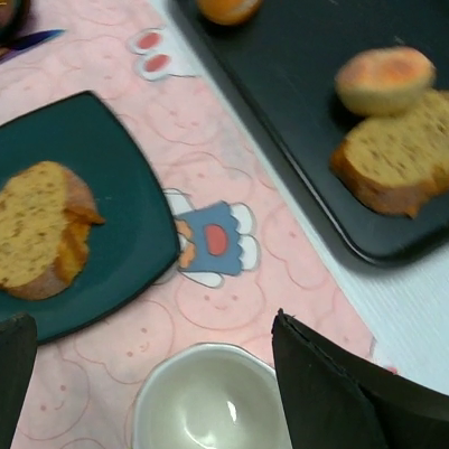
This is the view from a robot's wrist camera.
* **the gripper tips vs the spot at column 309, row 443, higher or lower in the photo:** higher
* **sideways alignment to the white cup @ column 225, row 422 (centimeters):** right 4.1
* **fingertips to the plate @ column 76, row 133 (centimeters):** 26.0
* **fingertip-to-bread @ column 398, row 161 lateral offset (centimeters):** right 17.6
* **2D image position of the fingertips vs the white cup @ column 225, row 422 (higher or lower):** higher
